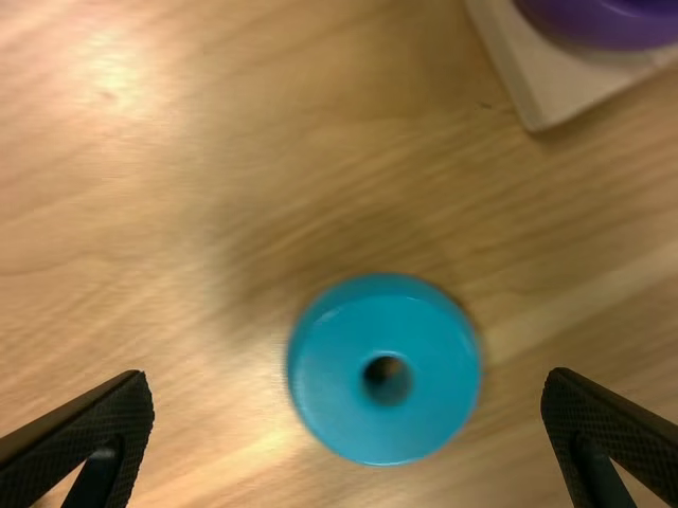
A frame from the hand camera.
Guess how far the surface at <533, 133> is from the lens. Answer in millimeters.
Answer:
134
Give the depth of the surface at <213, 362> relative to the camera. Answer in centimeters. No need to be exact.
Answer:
15
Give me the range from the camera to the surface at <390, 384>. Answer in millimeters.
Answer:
137
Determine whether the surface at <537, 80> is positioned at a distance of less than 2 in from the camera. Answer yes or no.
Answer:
No.
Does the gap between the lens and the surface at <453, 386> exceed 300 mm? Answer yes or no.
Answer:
No.
